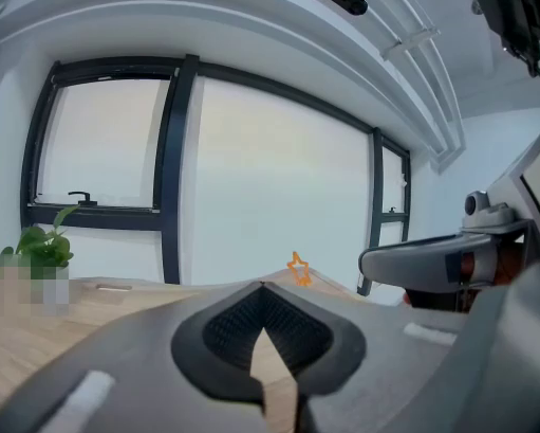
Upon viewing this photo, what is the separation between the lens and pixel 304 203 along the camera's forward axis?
1031mm

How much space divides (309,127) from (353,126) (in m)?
0.517

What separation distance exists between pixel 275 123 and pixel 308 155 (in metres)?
0.298

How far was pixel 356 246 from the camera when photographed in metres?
1.345

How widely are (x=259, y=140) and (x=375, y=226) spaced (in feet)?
4.162

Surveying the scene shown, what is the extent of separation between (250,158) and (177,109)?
452mm

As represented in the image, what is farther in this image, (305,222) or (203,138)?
(305,222)

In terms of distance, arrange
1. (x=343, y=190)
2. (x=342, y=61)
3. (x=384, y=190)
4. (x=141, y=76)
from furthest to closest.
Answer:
1. (x=384, y=190)
2. (x=343, y=190)
3. (x=342, y=61)
4. (x=141, y=76)

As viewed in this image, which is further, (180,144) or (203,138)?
(203,138)

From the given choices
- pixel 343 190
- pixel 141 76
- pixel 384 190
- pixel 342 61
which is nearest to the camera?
pixel 141 76

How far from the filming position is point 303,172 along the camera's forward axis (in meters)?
0.999

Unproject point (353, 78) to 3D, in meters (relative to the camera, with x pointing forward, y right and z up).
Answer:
(0.714, 0.528, 0.821)

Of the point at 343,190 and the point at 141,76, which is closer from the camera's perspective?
the point at 141,76

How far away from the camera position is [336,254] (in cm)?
123.3

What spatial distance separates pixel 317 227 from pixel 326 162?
462 millimetres

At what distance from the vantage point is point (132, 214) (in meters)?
0.577

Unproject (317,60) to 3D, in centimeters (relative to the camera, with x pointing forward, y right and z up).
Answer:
(59.3, 26.2, 79.3)

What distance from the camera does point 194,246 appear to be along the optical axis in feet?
2.558

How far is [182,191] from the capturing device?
0.721 m

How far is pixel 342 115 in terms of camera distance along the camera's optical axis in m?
1.052

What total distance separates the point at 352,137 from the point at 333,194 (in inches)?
21.74

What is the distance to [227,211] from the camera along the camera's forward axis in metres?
0.828

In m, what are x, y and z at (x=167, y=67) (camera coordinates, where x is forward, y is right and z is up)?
(0.513, -0.514, 0.750)
